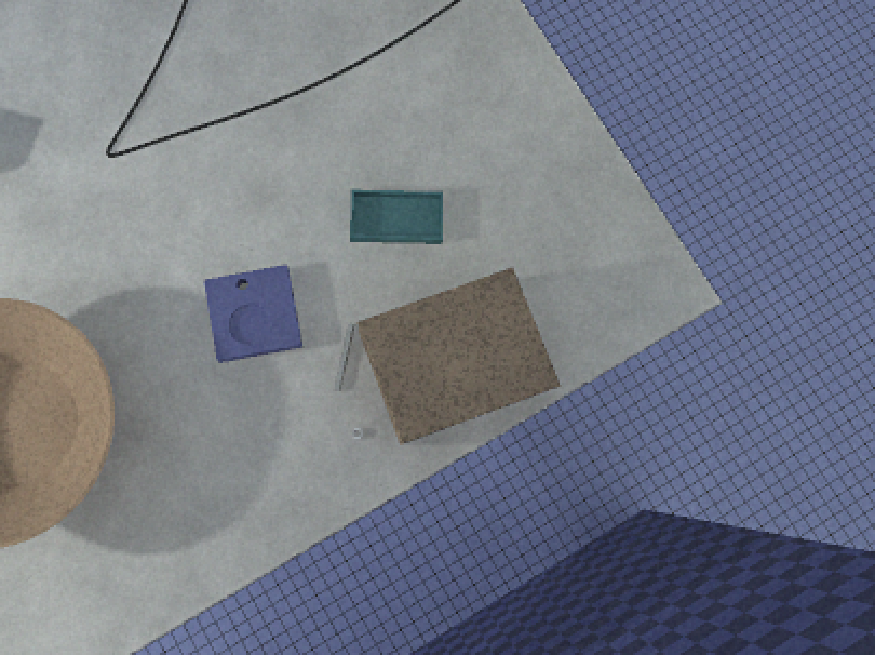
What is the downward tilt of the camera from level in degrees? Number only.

78

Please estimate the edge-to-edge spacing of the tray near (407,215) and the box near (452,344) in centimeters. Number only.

5.6

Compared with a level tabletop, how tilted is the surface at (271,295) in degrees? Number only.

1

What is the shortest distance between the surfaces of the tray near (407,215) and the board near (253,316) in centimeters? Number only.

6.7

